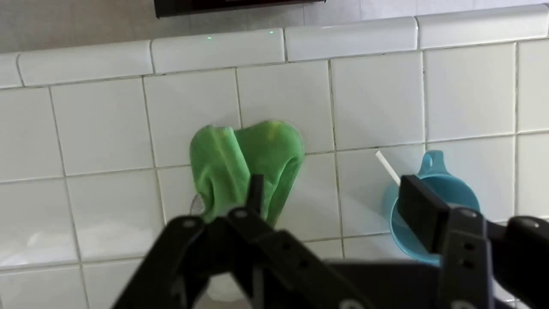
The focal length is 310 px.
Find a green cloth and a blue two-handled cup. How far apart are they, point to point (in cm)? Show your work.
Green cloth: at (262, 149), depth: about 37.4 cm
Blue two-handled cup: at (447, 186), depth: about 36.1 cm
Offset across the image: about 21.7 cm
Depth offset = 37.4 - 36.1 = 1.3 cm
Distance = sqrt(offset across the image^2 + depth offset^2) = sqrt(21.7^2 + 1.3^2) = 21.7 cm
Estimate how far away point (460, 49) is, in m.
0.371
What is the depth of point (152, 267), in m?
0.091
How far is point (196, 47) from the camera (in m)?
0.369
